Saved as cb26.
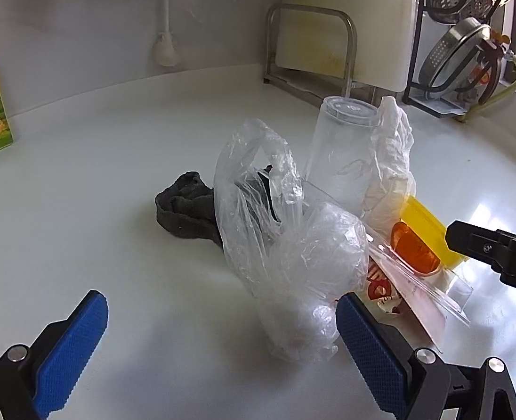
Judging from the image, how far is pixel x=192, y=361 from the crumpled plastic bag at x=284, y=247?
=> 0.084m
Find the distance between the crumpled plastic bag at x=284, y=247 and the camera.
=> 0.140m
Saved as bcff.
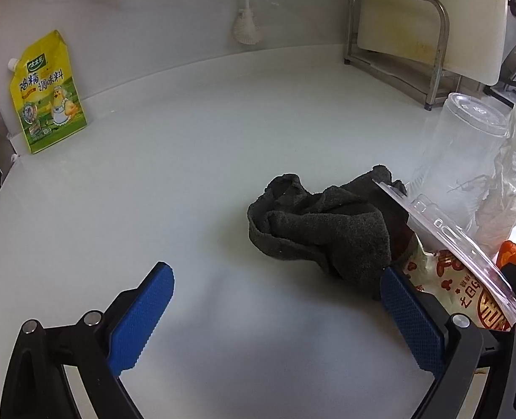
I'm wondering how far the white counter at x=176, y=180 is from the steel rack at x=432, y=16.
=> 0.379m
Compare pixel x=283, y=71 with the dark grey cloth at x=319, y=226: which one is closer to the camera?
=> the dark grey cloth at x=319, y=226
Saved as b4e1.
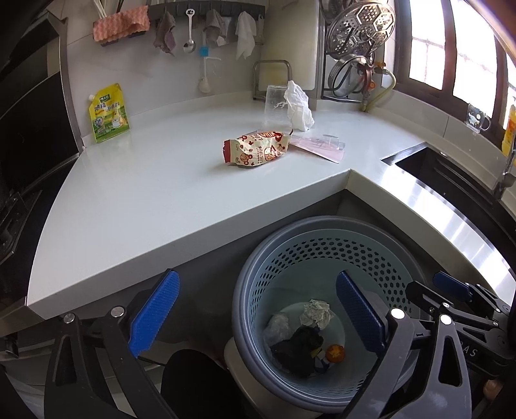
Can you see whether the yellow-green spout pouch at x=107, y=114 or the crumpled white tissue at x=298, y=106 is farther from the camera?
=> the yellow-green spout pouch
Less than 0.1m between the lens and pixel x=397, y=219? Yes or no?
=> no
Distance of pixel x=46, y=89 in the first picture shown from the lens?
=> 0.344m
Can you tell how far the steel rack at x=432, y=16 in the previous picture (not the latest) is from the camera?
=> 0.208m
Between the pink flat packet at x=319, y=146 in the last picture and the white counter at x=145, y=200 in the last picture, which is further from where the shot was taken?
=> the pink flat packet
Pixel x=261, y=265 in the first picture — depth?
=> 0.149m
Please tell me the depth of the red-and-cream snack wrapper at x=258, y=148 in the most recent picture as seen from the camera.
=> 0.259m
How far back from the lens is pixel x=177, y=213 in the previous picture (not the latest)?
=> 0.200m
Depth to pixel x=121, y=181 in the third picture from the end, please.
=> 0.270m
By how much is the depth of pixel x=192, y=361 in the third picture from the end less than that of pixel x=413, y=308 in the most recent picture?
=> 0.052m
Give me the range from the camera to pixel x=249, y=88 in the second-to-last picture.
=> 0.358m
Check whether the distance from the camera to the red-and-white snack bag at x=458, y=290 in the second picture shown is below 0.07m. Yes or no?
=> no
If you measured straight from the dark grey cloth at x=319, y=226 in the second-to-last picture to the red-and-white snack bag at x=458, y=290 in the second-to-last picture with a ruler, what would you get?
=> 0.089m
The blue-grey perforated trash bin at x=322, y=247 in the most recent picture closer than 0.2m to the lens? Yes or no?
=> no
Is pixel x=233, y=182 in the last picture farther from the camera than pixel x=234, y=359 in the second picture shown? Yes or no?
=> yes
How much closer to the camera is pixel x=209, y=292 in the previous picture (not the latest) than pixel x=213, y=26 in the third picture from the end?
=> 0.285m
